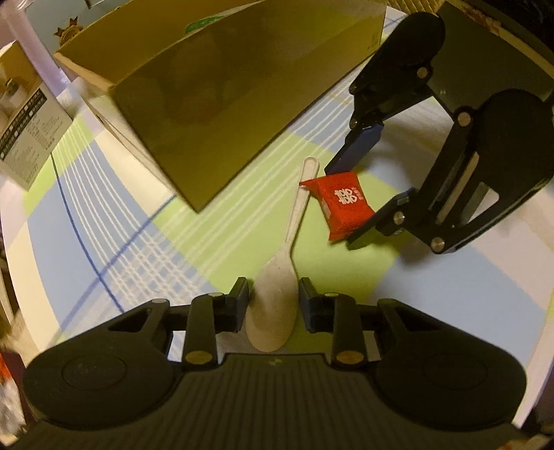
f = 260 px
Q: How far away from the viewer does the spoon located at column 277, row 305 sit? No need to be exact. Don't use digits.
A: fifteen centimetres
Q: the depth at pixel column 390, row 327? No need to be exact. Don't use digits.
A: seven centimetres
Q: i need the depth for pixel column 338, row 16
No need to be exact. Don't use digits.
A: fifteen centimetres
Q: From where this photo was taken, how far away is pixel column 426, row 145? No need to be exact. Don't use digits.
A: twenty-one centimetres
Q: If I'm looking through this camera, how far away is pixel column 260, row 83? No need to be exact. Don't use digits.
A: fifteen centimetres
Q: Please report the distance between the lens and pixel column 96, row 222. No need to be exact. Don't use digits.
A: twenty-one centimetres
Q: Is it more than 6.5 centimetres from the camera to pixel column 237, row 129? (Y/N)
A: Y
